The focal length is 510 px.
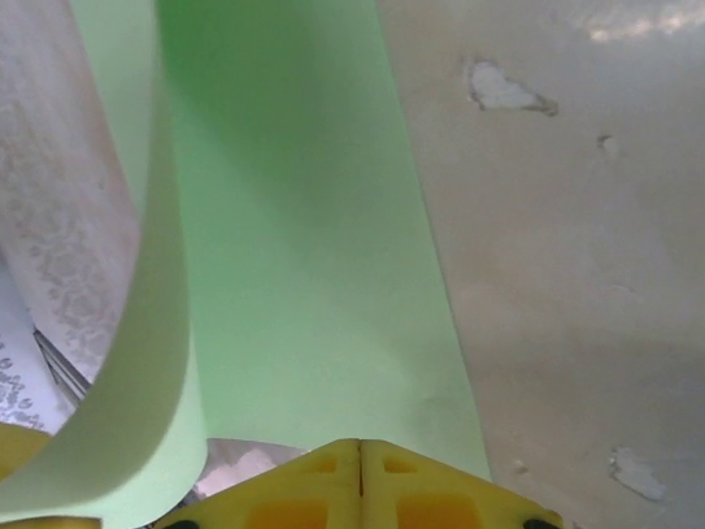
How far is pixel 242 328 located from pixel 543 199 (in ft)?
0.317

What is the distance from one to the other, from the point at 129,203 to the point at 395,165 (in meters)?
0.132

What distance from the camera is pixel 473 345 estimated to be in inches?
3.22

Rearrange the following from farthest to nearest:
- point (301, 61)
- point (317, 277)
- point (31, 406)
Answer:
point (31, 406)
point (317, 277)
point (301, 61)

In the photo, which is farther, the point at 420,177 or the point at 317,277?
the point at 317,277

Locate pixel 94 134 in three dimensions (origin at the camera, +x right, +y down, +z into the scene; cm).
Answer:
(-9.1, -4.6, 18.1)

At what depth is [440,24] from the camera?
6.5cm

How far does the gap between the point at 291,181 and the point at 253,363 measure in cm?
6.4

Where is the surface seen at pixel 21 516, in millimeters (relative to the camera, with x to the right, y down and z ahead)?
(-51, 39, 78)

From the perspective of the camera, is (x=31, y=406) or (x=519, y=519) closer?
(x=519, y=519)

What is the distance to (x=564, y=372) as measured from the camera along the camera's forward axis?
2.79 inches

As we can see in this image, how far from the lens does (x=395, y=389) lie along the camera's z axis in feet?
0.335

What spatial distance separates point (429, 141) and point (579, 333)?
3.3 centimetres

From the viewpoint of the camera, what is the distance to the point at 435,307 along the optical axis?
8.5 cm

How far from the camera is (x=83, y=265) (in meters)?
0.275

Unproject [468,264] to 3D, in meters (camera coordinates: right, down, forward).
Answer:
(0.017, 0.000, 0.077)

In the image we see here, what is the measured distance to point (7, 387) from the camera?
619 millimetres

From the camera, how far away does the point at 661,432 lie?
0.063 metres

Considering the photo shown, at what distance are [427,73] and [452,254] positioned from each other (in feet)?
0.086

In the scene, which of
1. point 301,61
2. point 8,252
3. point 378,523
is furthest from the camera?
point 8,252

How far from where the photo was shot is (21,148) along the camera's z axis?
28.0 centimetres

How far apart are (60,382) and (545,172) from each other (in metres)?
0.689

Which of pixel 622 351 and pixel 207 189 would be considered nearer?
pixel 622 351
